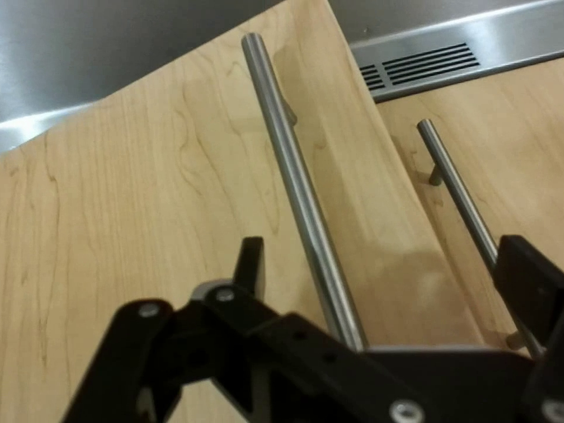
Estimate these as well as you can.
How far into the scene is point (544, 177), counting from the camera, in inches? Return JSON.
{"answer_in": 12.7}

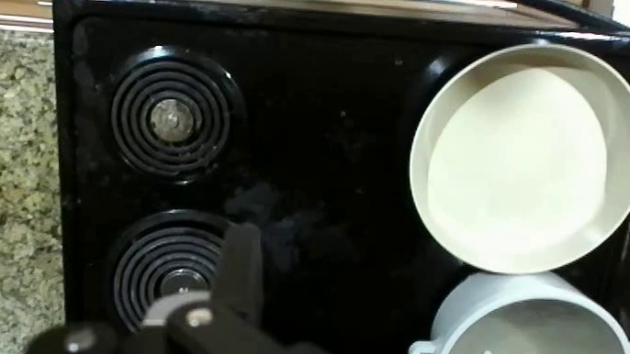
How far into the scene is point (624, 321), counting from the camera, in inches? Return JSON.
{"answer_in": 36.4}

